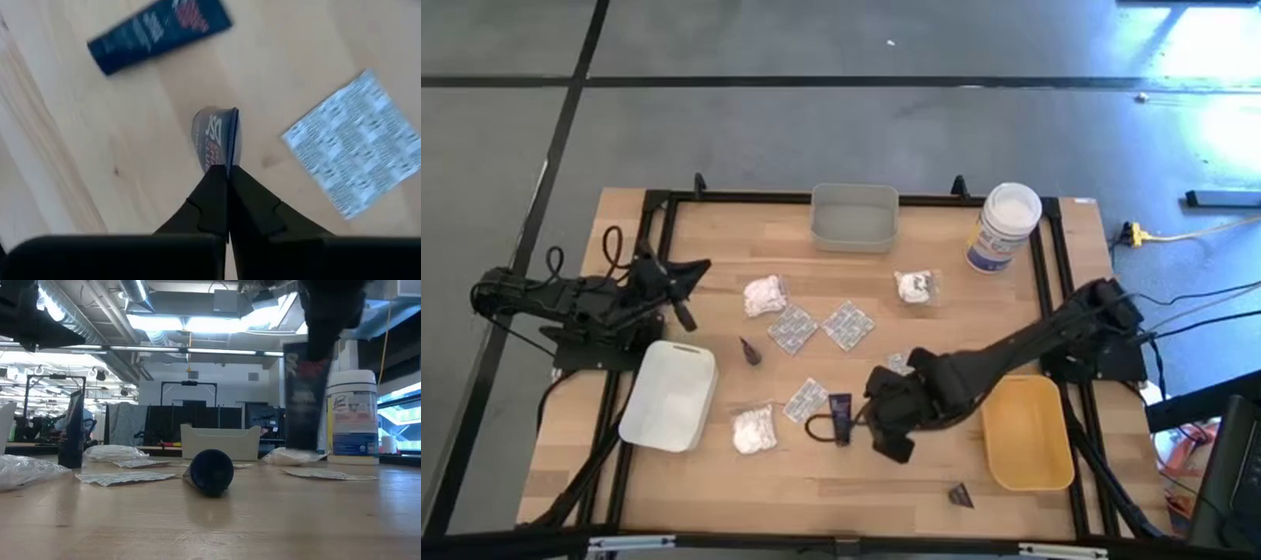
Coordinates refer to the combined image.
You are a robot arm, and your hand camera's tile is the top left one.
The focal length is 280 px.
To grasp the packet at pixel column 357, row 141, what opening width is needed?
About 8.2 cm, judging by the image.
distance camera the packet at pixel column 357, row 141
Roughly 21.7 cm.
